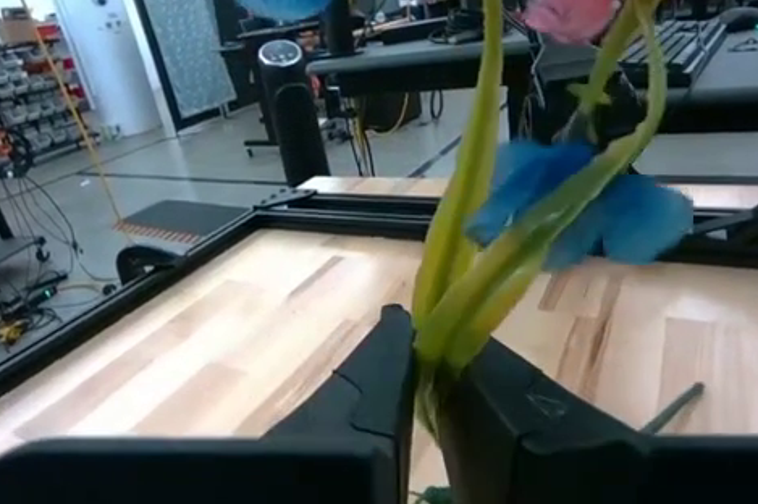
Suppose wrapping paper unrolled sideways across the frame reached the green stem at <451, 251> first and the blue blossom at <634, 223> second. Which edge, left or right, did it start at?
=> Left.
Would the blue blossom at <634, 223> get closer to the centre if the camera's view shifted left?
=> No.
